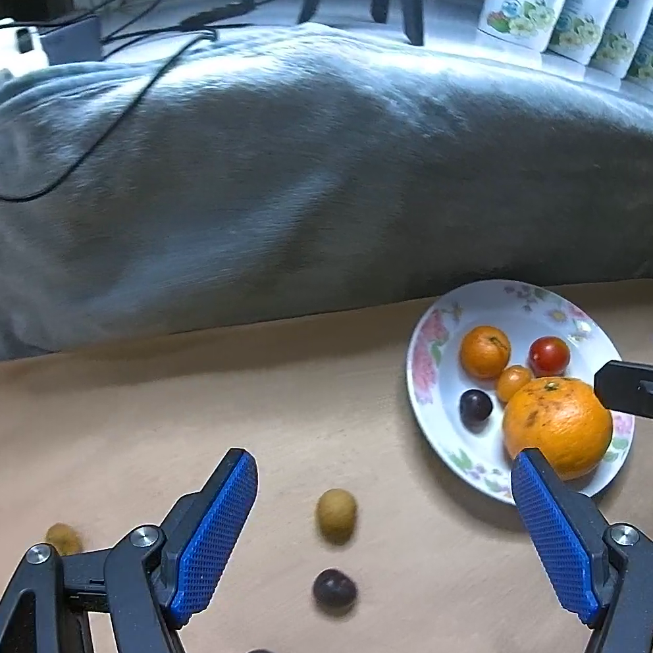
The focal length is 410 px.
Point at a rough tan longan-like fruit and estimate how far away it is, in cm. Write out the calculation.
Location: (335, 516)
Opposite edges: (314, 517), (357, 517)
Apparent size = 357 - 314 = 43 px
True size ≈ 2.4 cm
Distance = focal length · true size / apparent size = 410 · 2.4 / 43 = 22.9 cm
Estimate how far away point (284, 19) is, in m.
0.255
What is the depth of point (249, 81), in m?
0.159
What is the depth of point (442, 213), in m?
0.243
